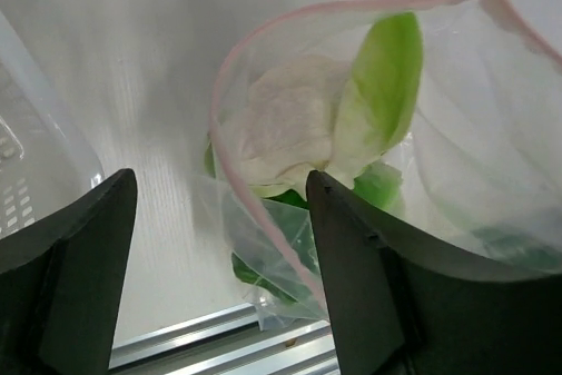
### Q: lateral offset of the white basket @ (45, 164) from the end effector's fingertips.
left by 11.7 cm

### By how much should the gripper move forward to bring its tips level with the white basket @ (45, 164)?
roughly 7.8 cm

